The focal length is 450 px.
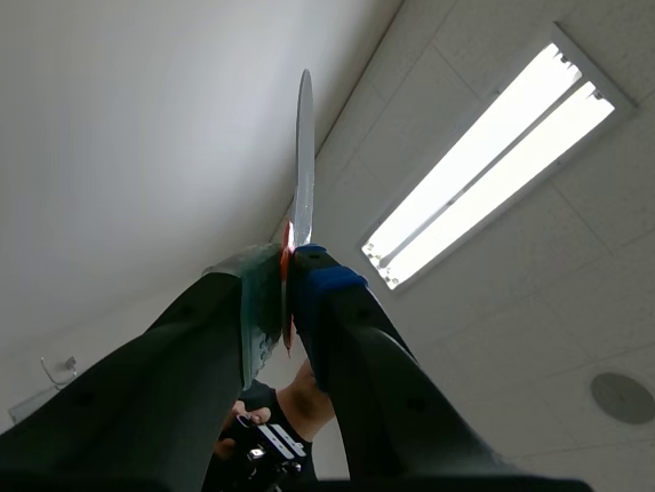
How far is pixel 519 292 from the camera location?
4.774 ft

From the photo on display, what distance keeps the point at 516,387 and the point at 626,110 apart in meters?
1.01

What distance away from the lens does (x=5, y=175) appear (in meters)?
1.16

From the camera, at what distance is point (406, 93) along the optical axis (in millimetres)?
1534

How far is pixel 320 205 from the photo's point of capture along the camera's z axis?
219.5cm

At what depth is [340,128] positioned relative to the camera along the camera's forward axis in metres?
1.88

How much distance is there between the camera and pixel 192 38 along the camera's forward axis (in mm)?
1152

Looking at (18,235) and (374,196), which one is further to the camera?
(374,196)

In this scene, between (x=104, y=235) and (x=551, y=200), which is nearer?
(x=551, y=200)

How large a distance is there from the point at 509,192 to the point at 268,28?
33.79 inches

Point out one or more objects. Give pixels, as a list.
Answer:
- thin white paddle [303,136]

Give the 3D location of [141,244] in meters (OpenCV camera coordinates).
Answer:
(-0.783, -0.007, 1.879)

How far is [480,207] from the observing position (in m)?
1.45

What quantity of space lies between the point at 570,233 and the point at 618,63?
453 millimetres

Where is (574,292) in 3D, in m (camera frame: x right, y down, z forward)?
(0.728, 0.137, 1.303)

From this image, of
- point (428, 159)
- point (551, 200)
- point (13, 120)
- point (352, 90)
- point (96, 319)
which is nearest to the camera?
point (13, 120)

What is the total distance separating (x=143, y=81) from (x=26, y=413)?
1701 millimetres

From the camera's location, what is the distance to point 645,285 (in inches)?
45.01
